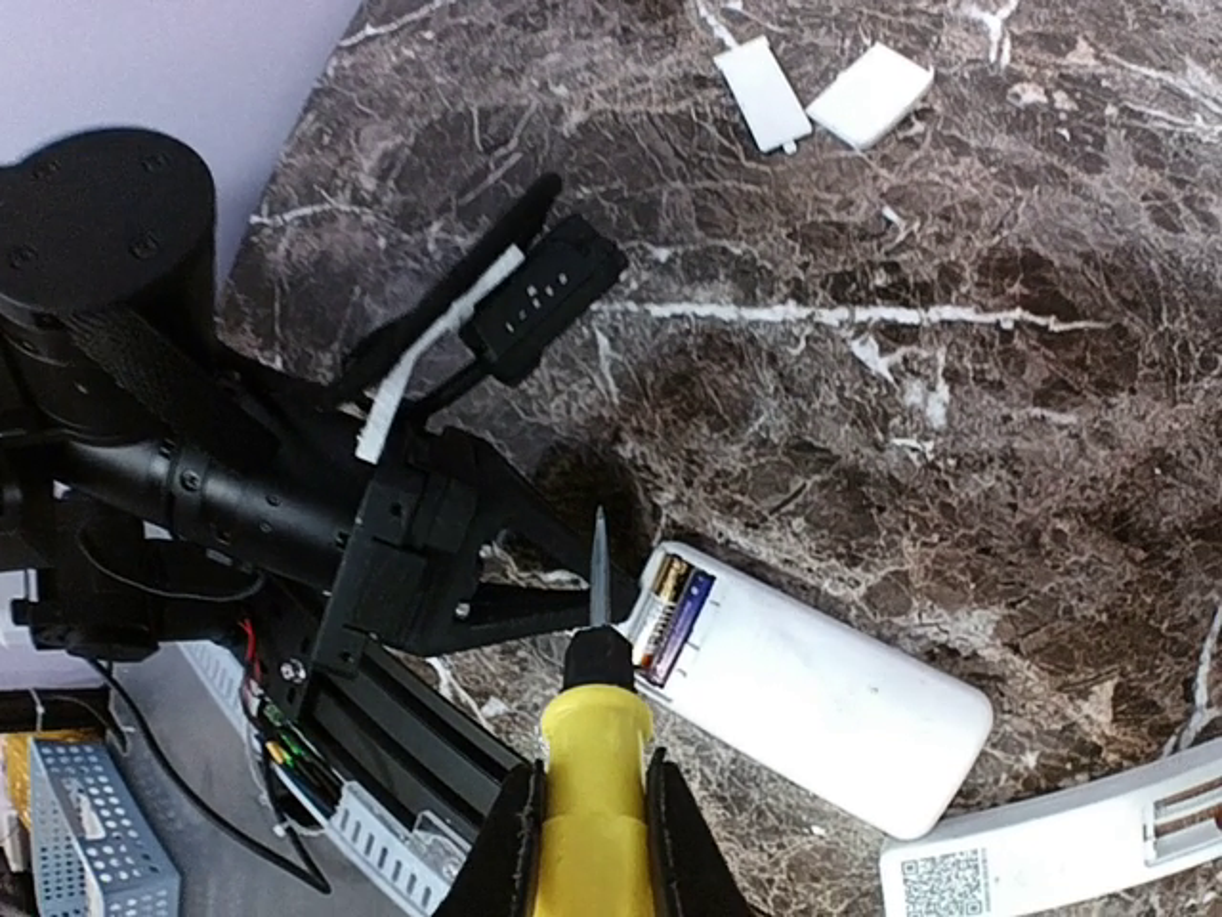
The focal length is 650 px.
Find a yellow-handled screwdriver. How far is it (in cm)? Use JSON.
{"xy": [596, 725], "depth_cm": 9.5}
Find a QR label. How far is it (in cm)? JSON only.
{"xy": [944, 887], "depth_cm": 15.5}
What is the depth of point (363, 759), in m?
0.30
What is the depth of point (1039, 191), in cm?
18.6
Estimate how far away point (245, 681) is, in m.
0.35
